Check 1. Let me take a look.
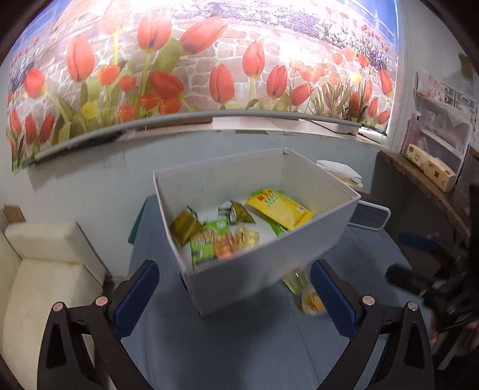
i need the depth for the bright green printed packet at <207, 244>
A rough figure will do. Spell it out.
Thirty centimetres
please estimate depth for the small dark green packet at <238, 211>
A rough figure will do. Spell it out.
Thirty-four centimetres
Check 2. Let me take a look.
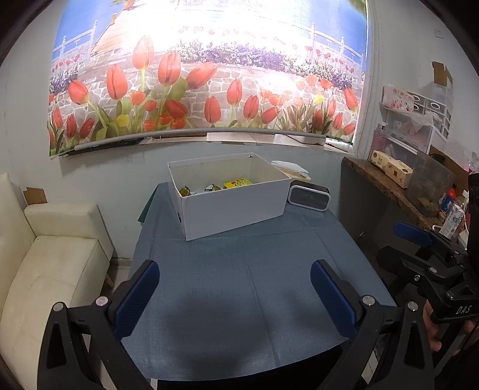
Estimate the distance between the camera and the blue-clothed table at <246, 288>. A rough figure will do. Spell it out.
Thirty-three centimetres
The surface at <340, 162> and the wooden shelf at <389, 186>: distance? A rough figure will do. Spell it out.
Thirty-one centimetres
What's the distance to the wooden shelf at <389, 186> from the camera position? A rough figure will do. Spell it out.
Fifty-five centimetres
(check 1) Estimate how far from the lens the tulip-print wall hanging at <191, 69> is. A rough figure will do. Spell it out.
Thirty-two centimetres
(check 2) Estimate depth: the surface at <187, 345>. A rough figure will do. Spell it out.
Twenty-two centimetres
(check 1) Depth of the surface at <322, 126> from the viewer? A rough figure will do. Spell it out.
Sixty-two centimetres
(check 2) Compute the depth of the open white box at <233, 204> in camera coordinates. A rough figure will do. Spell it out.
Forty-two centimetres
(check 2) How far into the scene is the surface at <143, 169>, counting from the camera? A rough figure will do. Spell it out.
Sixty-eight centimetres
